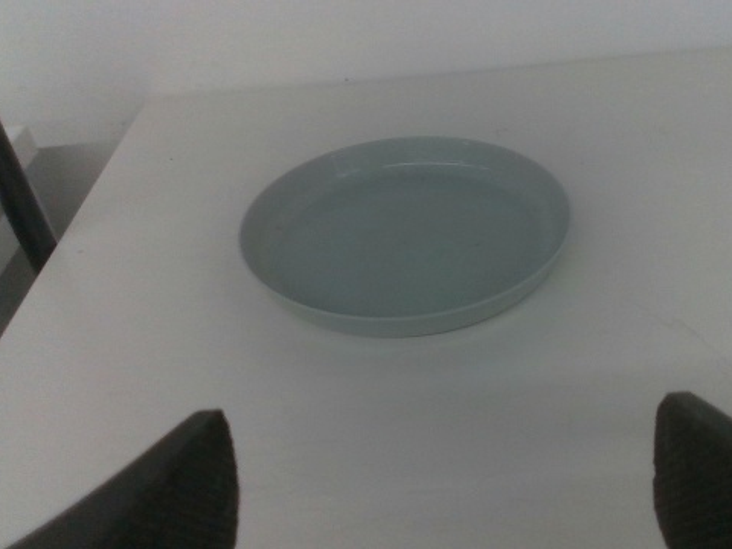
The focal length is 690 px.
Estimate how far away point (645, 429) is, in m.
0.278
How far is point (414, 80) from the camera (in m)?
0.611
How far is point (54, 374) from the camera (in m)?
0.329
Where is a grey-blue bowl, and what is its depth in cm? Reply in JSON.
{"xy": [406, 231], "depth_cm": 40.8}
